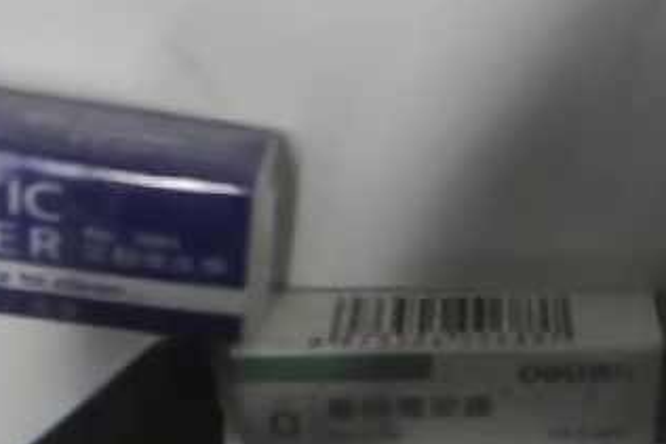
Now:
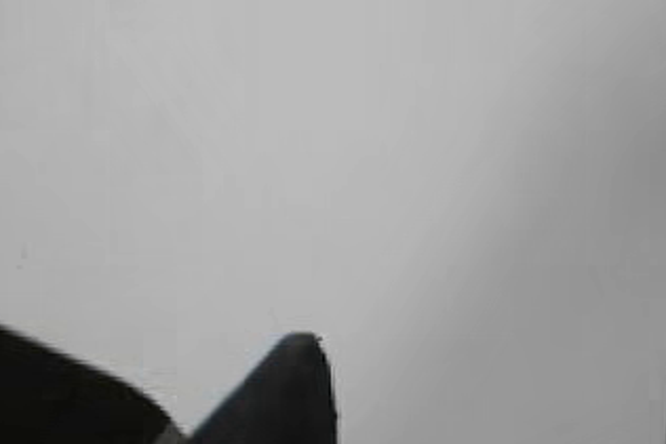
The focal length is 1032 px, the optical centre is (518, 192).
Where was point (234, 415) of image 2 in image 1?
on the gripper
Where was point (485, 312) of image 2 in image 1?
out of view
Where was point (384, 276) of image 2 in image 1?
out of view
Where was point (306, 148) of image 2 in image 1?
out of view
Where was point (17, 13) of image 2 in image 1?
out of view
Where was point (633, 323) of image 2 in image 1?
out of view
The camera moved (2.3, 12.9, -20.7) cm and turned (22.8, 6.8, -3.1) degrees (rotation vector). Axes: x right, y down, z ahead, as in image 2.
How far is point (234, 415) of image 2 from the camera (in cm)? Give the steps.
Match in image 1: it moves with the camera, so can't triangulate
Depth by eye ~ 9.6 cm
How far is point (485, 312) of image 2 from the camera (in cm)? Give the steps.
Match in image 1: out of view, so can't triangulate
Depth by eye ~ 33.4 cm
